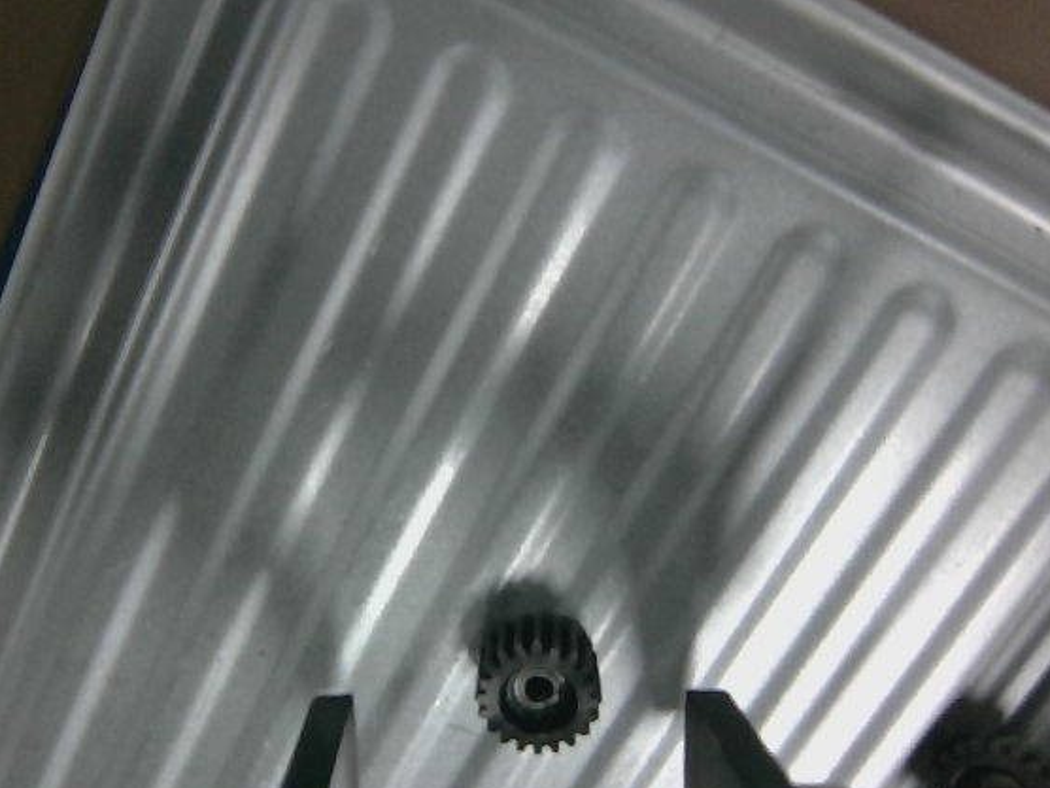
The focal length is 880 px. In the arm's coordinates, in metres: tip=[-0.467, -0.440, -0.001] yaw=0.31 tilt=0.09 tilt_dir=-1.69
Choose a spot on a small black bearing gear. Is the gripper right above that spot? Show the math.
Small black bearing gear: at (539, 686)
Going straight down, the gripper lands at: (517, 737)
Error right in the image ≈ 0.004 m
Error up in the image ≈ 0.012 m
Image right, in the arm's axes = (cos(yaw), sin(yaw)) = (cos(0.31), sin(0.31)) = (0.952, 0.305)
Image up, in the arm's axes = (-sin(yaw), cos(yaw)) = (-0.305, 0.952)
Move = error right · image right + error up · image up = 0.004 · (0.952, 0.305) + 0.012 · (-0.305, 0.952) = (0.000, 0.013) m
Goal = tip + move = (-0.467, -0.440) + (0.000, 0.013) = (-0.467, -0.427) m
Length of the move = √(0.000² + 0.013²) = 0.013 m
Lined up (within 0.02 m)? 0.013 < 0.02, so yes
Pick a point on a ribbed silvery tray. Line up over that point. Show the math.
Ribbed silvery tray: at (412, 308)
Going straight down, the gripper lands at: (517, 737)
Error right in the image ≈ -0.017 m
Error up in the image ≈ 0.078 m
Image right, in the arm's axes = (cos(yaw), sin(yaw)) = (cos(0.31), sin(0.31)) = (0.952, 0.305)
Image up, in the arm's axes = (-sin(yaw), cos(yaw)) = (-0.305, 0.952)
Move = error right · image right + error up · image up = -0.017 · (0.952, 0.305) + 0.078 · (-0.305, 0.952) = (-0.040, 0.069) m
Goal = tip + move = (-0.467, -0.440) + (-0.040, 0.069) = (-0.507, -0.371) m
Length of the move = √((-0.040)² + 0.069²) = 0.080 m
Already lined up (within 0.02 m)? 0.080 ≥ 0.02, so no
